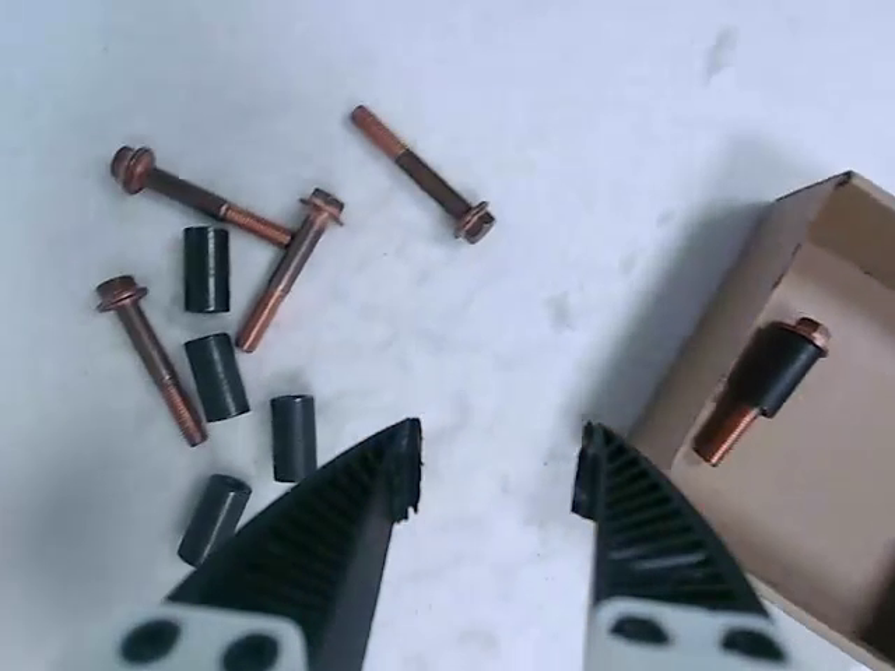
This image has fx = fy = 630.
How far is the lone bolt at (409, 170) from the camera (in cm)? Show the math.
True size: about 7.1 cm
Edges: (352, 124), (487, 233)
Size in the image = sqrt((487 - 352)^2 + (233 - 124)^2) = 174 px
Depth = focal length * true size / size in the image = 630 * 7.1 / 174 = 25.7 cm
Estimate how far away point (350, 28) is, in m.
0.256
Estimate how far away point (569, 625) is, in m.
0.267
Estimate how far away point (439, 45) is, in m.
0.258
